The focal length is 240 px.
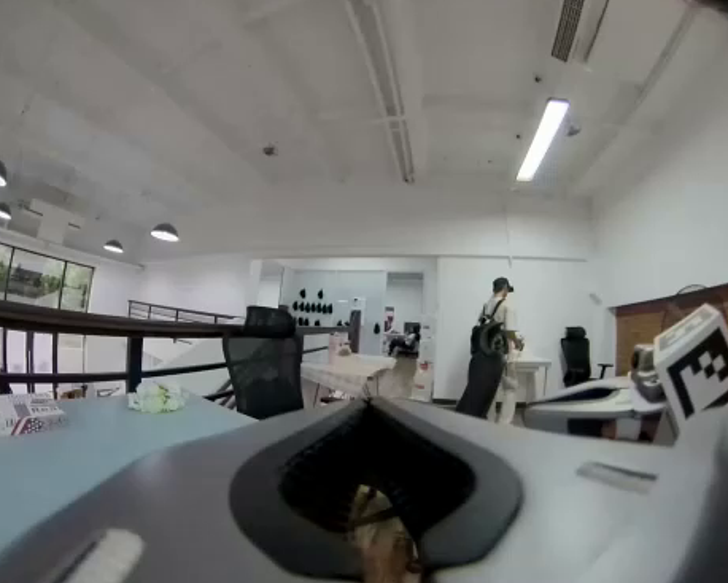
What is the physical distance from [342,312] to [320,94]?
448.0cm

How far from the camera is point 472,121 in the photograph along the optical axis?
236.1cm

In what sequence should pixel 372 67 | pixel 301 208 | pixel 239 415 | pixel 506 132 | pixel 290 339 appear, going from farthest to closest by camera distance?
1. pixel 301 208
2. pixel 506 132
3. pixel 372 67
4. pixel 290 339
5. pixel 239 415

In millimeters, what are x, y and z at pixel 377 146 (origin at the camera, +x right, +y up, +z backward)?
(205, 2112, -3153)

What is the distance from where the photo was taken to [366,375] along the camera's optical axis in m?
1.630

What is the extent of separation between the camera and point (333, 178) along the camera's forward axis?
3.891 m

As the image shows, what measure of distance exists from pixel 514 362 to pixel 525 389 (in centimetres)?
60.3

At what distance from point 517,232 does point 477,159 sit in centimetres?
124.4

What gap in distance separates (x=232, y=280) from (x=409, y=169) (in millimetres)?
3900

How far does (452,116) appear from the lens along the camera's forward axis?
7.714 feet

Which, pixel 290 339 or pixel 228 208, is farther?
pixel 228 208

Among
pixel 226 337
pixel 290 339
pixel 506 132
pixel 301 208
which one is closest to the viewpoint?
pixel 226 337

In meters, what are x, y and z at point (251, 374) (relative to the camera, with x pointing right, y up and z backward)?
(-0.586, -0.440, -1.157)

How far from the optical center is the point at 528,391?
2869 millimetres

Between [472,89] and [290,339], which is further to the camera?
[472,89]

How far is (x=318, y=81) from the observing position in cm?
209.3

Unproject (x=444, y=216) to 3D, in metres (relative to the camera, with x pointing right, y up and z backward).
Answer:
(1.237, 1.143, -3.479)

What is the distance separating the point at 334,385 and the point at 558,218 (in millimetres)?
4025

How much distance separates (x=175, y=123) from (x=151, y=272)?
4422mm

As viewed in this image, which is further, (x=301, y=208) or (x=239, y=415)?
(x=301, y=208)

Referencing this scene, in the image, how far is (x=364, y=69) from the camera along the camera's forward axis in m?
1.912

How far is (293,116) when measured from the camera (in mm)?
2624

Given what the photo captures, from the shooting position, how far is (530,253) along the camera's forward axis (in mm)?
3148
